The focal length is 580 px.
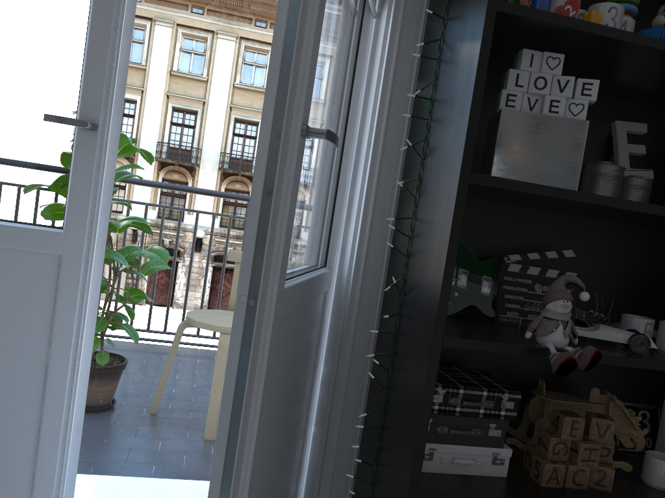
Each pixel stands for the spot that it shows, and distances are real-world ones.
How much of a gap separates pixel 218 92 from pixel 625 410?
23.1 metres

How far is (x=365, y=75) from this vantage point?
1498 mm

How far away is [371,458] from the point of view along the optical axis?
4.27ft

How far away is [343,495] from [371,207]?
714 millimetres

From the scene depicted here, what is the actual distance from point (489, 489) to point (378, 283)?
511mm

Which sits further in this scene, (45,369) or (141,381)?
(141,381)

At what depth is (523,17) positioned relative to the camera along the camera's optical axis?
1.03 metres

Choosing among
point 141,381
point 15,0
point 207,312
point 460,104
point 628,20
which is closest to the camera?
point 460,104

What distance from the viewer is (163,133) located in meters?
22.6

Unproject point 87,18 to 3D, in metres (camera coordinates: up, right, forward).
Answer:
(0.56, -0.59, 1.38)

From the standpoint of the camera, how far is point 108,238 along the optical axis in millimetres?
2373

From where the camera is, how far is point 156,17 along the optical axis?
22.1 metres

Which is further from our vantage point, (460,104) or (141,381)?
(141,381)

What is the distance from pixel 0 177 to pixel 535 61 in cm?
122

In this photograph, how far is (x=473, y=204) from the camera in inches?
54.8

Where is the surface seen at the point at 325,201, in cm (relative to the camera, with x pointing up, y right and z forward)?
(12, -2, 132)

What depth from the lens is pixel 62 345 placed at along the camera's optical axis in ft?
4.64

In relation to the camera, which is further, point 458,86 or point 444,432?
point 444,432

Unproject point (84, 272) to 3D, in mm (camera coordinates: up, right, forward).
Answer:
(-45, -610, 1419)

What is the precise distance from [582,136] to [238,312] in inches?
28.5

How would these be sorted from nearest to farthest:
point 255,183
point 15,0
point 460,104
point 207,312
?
point 255,183 < point 460,104 < point 15,0 < point 207,312

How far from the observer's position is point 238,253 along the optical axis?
8.96ft

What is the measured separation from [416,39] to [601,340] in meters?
0.82
